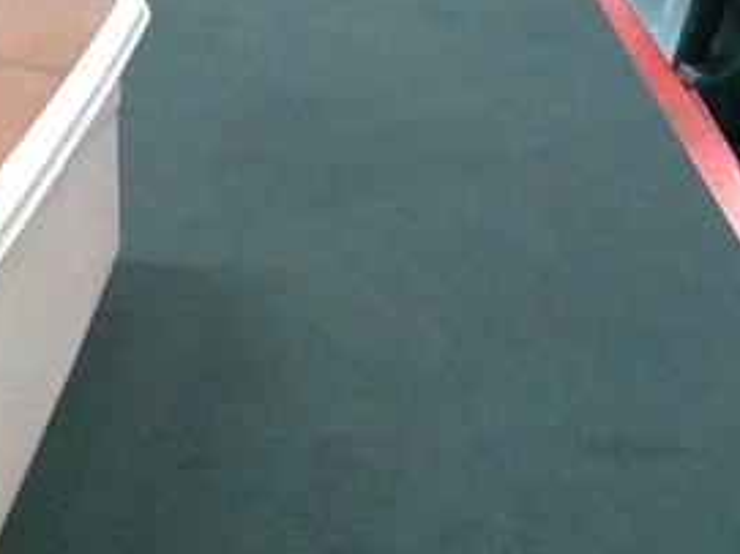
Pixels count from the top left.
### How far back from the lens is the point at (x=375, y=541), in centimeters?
About 41.1 centimeters.

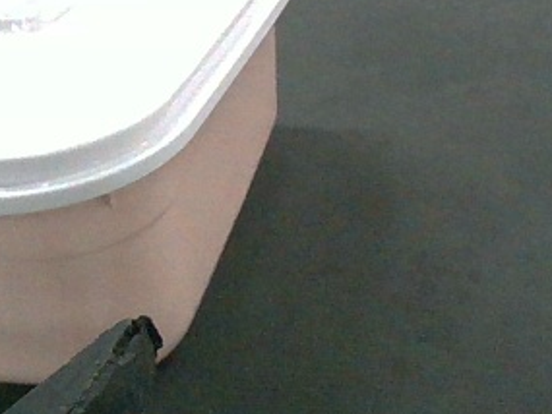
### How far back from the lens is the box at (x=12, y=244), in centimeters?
About 31.8 centimeters.

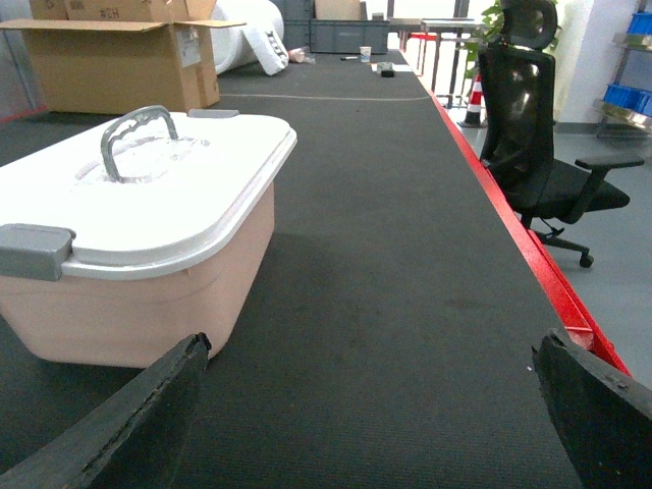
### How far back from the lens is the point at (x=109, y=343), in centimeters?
About 34.2 centimeters.

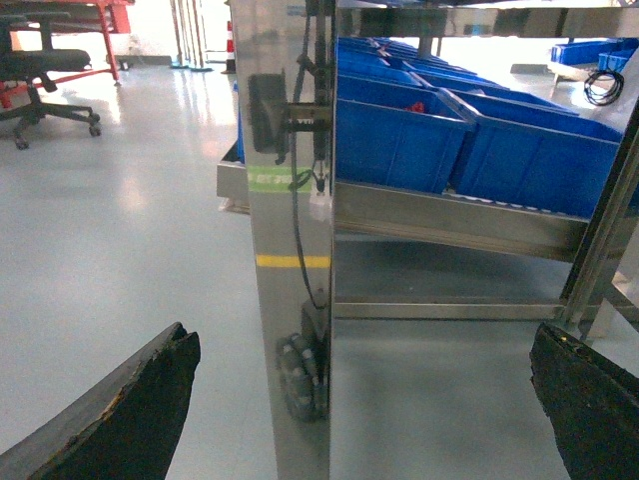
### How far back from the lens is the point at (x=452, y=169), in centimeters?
About 89.8 centimeters.

